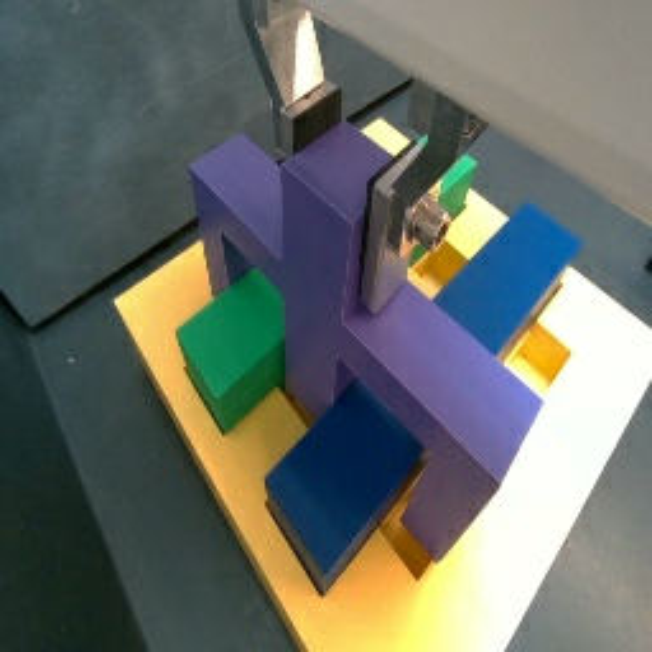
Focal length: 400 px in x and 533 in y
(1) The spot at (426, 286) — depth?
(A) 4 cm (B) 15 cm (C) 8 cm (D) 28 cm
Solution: D
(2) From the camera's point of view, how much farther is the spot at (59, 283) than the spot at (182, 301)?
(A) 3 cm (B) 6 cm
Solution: B
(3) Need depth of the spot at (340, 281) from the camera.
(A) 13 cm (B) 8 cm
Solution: A
